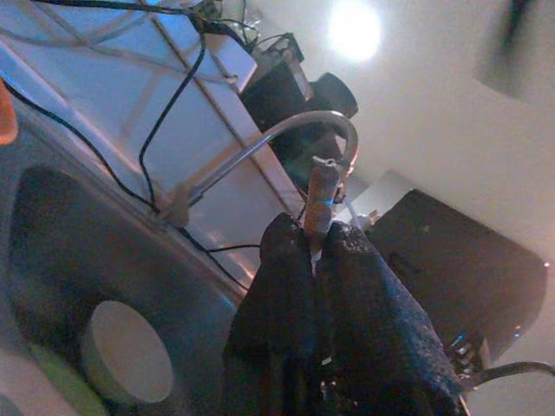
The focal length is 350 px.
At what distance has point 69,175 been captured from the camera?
40.3 cm

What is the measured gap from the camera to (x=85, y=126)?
1.571 ft

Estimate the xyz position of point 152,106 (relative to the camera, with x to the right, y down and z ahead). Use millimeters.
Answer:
(-185, -153, 509)

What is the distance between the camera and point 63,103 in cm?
45.2

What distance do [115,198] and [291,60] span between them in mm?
471

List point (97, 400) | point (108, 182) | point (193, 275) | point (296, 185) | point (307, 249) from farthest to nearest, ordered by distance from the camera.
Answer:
point (296, 185) > point (193, 275) > point (108, 182) > point (97, 400) > point (307, 249)

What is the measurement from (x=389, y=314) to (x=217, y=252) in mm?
672

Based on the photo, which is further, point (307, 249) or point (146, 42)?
point (146, 42)

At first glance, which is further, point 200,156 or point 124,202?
point 200,156

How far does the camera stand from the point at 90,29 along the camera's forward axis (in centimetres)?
42.1

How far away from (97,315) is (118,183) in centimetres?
19.0

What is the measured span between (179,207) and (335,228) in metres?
0.468

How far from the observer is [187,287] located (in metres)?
0.595

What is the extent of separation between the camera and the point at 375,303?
0.208 feet

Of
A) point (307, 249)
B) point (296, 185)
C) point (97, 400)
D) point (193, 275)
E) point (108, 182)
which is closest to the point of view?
point (307, 249)

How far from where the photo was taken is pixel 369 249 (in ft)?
0.262

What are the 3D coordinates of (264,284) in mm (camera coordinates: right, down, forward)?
(-3, 15, 70)

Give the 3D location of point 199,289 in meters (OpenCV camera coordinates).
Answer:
(-0.136, 0.138, 0.606)

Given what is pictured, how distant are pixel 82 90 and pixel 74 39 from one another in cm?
6.3

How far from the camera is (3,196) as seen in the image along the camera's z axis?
26.0 cm

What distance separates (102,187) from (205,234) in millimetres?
255

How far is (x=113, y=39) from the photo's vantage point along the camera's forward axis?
1.443ft

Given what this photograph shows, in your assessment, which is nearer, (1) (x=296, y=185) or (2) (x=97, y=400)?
(2) (x=97, y=400)
